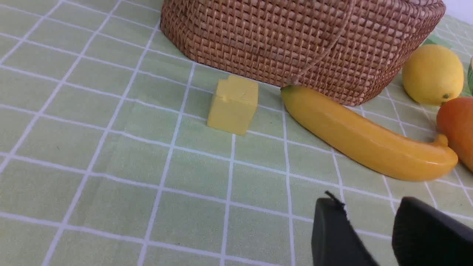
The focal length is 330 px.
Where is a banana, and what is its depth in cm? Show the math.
Pixel: (370, 140)
Opposite edges: (287, 111), (453, 168)
Apparent size = sqrt((453 - 287)^2 + (168 - 111)^2) = 176 px
True size: about 15.5 cm
Distance = focal length * true size / apparent size = 330 * 15.5 / 176 = 29.1 cm
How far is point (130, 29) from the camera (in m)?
0.34
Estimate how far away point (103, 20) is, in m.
0.34
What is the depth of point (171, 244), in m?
0.20
